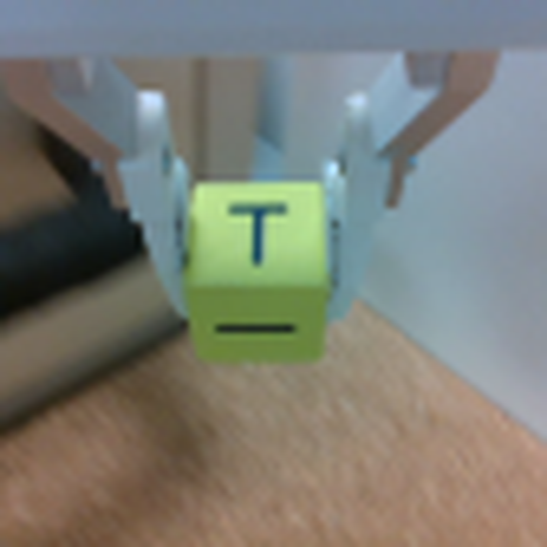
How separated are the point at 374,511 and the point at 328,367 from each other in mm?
90

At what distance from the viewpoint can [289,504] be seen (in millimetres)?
343

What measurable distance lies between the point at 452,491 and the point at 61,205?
0.803ft

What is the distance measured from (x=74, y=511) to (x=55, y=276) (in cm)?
14.4

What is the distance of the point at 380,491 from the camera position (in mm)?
354

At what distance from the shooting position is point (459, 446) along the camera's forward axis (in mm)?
379

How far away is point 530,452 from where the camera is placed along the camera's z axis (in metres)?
0.38

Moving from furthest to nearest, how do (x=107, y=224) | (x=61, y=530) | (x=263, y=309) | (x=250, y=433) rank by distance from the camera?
(x=250, y=433) → (x=61, y=530) → (x=107, y=224) → (x=263, y=309)

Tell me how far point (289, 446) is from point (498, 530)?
4.40 inches

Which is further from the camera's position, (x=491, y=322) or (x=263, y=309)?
(x=491, y=322)

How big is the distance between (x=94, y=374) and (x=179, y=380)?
46mm

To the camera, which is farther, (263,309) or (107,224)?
(107,224)

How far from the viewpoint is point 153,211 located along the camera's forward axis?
153mm

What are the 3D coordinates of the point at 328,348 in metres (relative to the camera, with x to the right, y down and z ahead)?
(0.030, 0.045, 0.418)

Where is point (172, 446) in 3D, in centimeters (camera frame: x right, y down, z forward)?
(-5.6, 9.0, 35.9)

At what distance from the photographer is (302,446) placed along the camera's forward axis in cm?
36.7

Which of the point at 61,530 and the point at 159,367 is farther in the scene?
the point at 159,367

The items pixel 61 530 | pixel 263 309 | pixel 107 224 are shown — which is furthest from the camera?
pixel 61 530

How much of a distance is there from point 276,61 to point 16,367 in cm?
29.1

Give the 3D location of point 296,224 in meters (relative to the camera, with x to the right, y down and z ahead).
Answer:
(0.004, -0.013, 0.175)

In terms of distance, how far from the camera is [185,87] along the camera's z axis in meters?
0.31

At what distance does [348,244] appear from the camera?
166 millimetres

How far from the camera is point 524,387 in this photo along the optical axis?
380 mm
